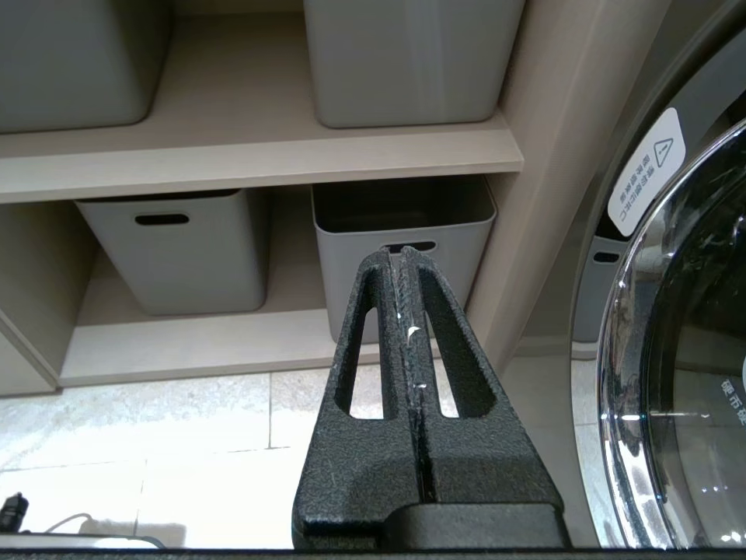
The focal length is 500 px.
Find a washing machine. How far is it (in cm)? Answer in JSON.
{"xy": [710, 323], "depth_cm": 37.2}
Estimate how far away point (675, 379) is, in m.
0.408
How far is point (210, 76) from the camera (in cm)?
70.7
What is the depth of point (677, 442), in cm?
41.0
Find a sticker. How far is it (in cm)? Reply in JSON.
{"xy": [658, 156], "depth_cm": 33.7}
